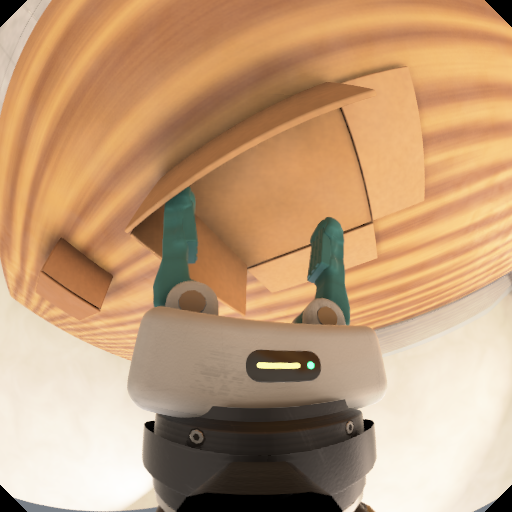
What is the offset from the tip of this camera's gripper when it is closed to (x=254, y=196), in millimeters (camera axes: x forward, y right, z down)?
(36, -2, -22)

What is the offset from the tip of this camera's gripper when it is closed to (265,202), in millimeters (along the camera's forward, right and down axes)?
(41, 7, -18)

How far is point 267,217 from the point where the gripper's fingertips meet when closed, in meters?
0.054

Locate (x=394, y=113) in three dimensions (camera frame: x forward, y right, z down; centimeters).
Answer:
(9.4, 9.4, -9.6)

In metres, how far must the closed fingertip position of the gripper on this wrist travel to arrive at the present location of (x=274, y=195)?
0.044

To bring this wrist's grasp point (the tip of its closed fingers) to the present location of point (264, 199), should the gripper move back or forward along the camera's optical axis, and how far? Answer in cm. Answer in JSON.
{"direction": "forward", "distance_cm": 3.8}

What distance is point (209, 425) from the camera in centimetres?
3.0

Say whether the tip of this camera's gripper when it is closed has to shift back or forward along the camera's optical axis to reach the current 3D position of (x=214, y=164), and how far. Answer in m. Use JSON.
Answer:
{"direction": "back", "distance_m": 0.044}

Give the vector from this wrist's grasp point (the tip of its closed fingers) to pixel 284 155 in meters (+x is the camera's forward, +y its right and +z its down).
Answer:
(0.009, 0.019, -0.044)

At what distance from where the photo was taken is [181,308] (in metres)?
0.062

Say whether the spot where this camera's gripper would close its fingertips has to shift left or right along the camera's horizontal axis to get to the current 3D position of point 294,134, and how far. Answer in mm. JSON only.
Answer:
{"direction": "right", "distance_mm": 24}

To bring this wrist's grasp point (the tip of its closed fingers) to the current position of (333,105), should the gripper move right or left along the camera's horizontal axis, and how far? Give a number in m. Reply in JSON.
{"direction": "right", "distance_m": 0.027}

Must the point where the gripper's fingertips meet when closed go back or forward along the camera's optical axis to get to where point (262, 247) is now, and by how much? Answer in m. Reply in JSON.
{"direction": "forward", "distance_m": 0.081}

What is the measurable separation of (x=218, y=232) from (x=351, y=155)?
0.130 metres

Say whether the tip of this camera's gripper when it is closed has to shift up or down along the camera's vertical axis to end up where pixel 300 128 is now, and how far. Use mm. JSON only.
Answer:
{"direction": "up", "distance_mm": 58}

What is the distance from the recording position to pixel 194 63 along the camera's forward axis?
0.082 meters

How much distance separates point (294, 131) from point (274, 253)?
122 millimetres

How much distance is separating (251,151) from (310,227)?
0.087 m

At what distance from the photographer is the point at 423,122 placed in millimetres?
97

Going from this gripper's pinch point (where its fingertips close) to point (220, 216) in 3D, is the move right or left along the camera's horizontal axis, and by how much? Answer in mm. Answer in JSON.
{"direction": "left", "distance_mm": 31}
